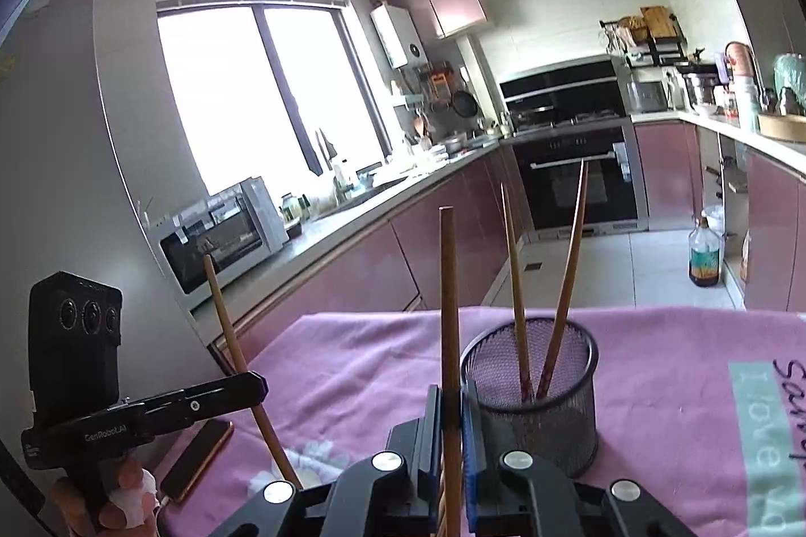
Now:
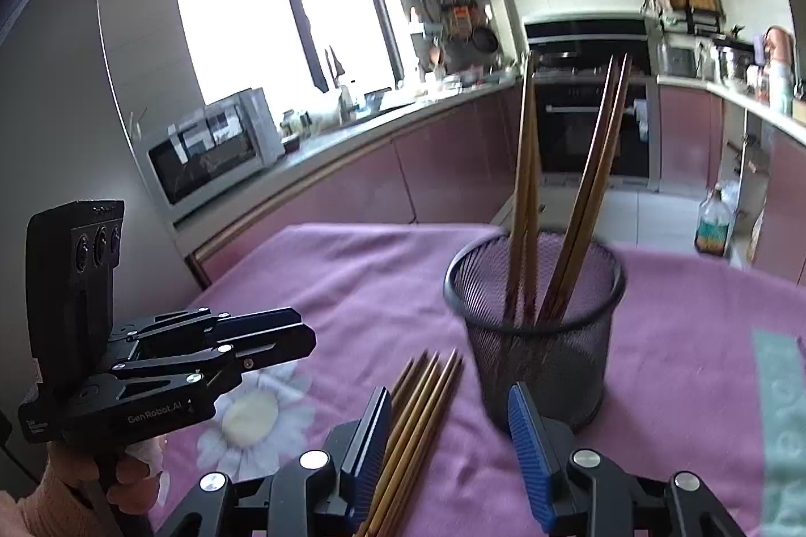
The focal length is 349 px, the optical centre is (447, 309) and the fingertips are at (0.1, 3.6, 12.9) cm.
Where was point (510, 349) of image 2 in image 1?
[514, 423]
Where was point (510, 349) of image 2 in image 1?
[513, 422]
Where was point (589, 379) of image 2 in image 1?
[581, 434]
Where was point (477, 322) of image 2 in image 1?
[482, 406]
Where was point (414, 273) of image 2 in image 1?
[427, 356]
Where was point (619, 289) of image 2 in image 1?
[593, 360]
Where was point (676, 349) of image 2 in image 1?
[660, 394]
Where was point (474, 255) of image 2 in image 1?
[478, 349]
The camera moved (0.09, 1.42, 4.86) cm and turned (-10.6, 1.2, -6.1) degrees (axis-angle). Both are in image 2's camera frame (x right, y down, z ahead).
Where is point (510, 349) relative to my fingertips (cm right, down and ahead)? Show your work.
Same point in image 1: (514, 423)
Lens distortion: too large to triangulate
Estimated depth ≈ 14.4 cm
Right of the camera = (x - centre x) * depth / focal length = (510 - 447) * 14.4 / 349 = 2.6 cm
Down from the camera = (y - centre y) * depth / focal length = (349 - 309) * 14.4 / 349 = 1.7 cm
Offset = (right, down, depth) - fingertips = (2.6, 1.7, 14.4) - (0.1, 3.6, 12.9) = (2.5, -1.9, 1.5) cm
Would closing now pinch that exact spot? no
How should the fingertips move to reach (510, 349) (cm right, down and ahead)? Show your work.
Same point in image 1: (513, 422)
Lens distortion: too large to triangulate
Estimated depth ≈ 14.4 cm
Right of the camera = (x - centre x) * depth / focal length = (510 - 447) * 14.4 / 349 = 2.6 cm
Down from the camera = (y - centre y) * depth / focal length = (349 - 309) * 14.4 / 349 = 1.7 cm
Offset = (right, down, depth) - fingertips = (2.6, 1.7, 14.4) - (0.1, 3.6, 12.9) = (2.5, -1.9, 1.5) cm
Would closing now pinch that exact spot? no
